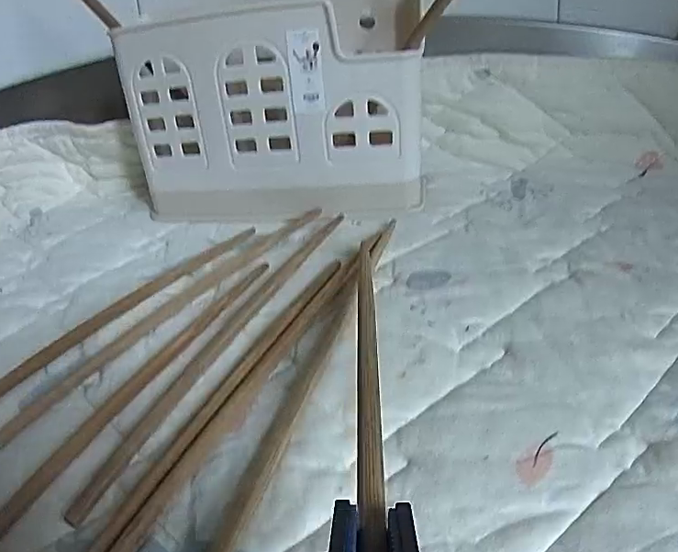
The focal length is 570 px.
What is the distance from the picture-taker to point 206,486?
0.196 meters

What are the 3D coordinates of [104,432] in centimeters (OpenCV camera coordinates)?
(-10.3, 6.4, 22.4)

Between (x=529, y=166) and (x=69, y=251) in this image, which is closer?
(x=69, y=251)

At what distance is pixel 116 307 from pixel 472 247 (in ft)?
0.675

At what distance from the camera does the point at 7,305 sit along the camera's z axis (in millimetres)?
321

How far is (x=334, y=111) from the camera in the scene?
32.8 cm

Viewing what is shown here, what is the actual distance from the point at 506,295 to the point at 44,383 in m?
0.239

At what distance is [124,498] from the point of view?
19.4 centimetres

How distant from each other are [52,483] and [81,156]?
1.040 feet

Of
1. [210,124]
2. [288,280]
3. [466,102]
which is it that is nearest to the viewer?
[288,280]

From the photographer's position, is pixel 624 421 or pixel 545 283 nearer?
pixel 624 421

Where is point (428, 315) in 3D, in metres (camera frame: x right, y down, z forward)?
(0.043, 0.019, 0.270)

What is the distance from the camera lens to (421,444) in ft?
0.673

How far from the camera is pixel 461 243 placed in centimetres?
32.4

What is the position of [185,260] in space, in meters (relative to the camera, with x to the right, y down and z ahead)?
(-0.093, -0.011, 0.337)

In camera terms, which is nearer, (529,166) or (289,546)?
(289,546)

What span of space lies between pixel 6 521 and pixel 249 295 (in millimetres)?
165

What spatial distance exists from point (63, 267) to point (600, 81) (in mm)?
408

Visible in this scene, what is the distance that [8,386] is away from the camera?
254 mm

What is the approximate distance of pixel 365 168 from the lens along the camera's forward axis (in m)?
0.348

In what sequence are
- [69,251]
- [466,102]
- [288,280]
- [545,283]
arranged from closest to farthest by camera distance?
1. [545,283]
2. [288,280]
3. [69,251]
4. [466,102]

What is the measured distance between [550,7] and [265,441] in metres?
0.385

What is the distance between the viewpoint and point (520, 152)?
1.356 feet
